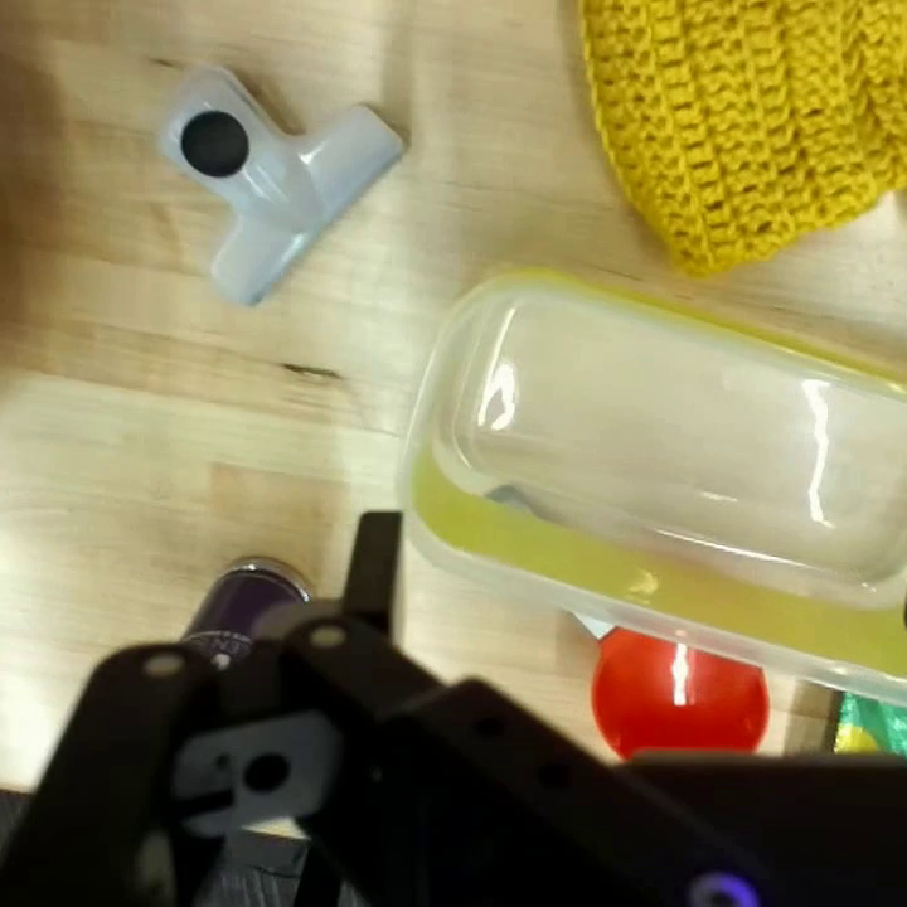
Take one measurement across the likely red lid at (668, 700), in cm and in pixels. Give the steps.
Physical size ≈ 7.4 cm
Endpoints: (591, 688), (769, 717)
Apparent size = sqrt((769 - 591)^2 + (717 - 688)^2) = 180 px
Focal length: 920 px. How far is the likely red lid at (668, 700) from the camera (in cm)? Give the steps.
Distance from the camera = focal length * physical size / apparent size = 920 * 7.4 / 180 = 37.8 cm
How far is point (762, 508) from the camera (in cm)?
39.4
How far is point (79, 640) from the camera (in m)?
0.436
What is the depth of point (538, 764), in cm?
8.6
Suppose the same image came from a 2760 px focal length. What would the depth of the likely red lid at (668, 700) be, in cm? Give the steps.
Distance from the camera = focal length * physical size / apparent size = 2760 * 7.4 / 180 = 113.5 cm
